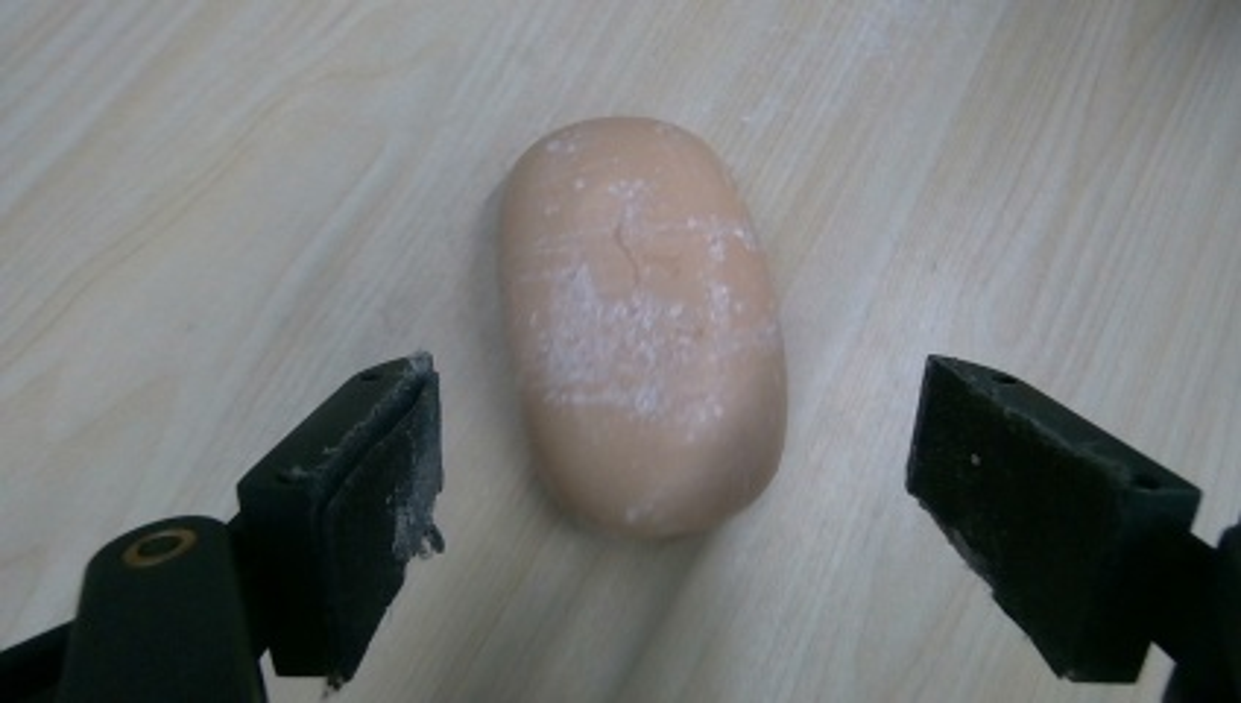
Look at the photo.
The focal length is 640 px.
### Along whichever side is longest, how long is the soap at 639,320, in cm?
9.2 cm

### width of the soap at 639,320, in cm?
5.6 cm

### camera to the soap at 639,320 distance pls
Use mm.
127 mm

